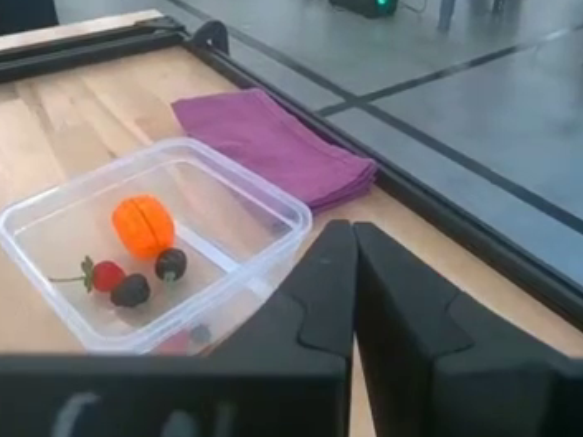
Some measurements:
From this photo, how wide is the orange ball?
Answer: 0.039 metres
